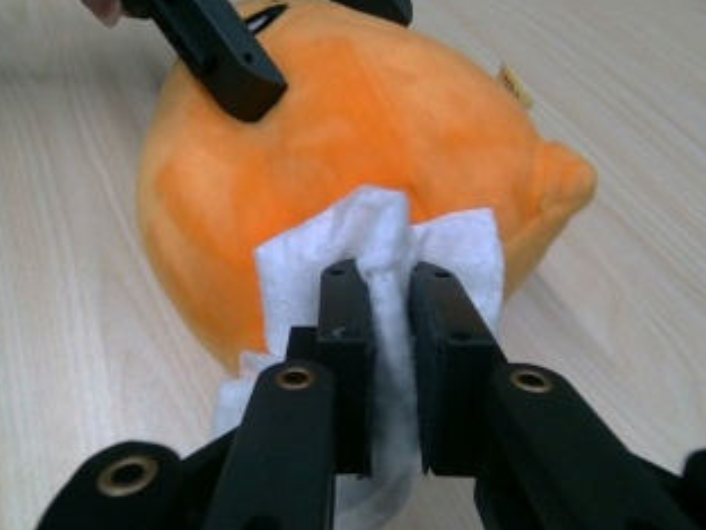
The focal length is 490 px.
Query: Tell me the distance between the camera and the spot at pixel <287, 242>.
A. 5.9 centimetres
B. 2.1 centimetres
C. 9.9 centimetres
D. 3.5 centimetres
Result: C. 9.9 centimetres
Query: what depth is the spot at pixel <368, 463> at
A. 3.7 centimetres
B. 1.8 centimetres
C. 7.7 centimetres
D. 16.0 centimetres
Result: C. 7.7 centimetres
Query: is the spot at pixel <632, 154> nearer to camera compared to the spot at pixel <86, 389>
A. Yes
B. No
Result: B. No
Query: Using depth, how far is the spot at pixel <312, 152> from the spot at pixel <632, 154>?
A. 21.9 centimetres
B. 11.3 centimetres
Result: A. 21.9 centimetres
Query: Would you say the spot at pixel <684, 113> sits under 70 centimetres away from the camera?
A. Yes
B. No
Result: A. Yes
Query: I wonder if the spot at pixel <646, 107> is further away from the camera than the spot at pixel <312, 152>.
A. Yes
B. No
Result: A. Yes
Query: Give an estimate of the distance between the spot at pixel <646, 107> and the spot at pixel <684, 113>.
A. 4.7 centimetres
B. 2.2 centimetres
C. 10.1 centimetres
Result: B. 2.2 centimetres
